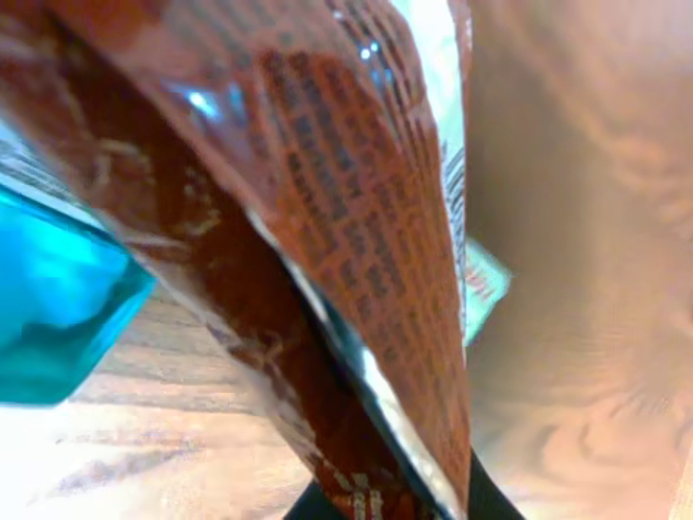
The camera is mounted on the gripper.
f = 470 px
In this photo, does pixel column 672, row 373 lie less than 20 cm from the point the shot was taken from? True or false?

false

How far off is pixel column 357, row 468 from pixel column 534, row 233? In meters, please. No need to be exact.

0.21 m

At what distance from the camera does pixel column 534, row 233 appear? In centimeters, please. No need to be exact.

24 cm

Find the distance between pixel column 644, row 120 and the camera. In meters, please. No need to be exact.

0.29 m

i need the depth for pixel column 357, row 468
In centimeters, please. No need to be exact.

6 cm

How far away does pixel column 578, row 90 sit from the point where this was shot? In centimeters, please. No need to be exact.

24 cm

